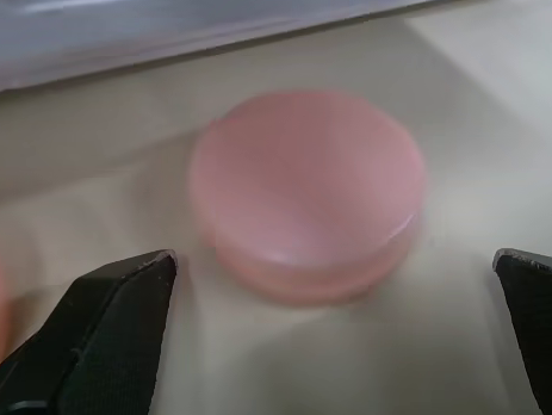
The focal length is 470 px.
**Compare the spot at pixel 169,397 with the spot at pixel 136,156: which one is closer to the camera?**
The spot at pixel 169,397 and the spot at pixel 136,156 differ in depth, and the closer of them is the spot at pixel 169,397.

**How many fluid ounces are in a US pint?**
There are 16 US fluid ounces in a US pint.

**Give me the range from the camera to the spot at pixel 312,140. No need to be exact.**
In this image, the depth of the spot at pixel 312,140 is roughly 10 cm.

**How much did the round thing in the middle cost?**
Can't tell from a photo

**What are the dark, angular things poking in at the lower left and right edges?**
The gripper's fingers

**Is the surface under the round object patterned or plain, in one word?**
Plain

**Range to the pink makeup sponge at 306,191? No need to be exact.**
The scene depth at the pink makeup sponge at 306,191 is 10 cm.

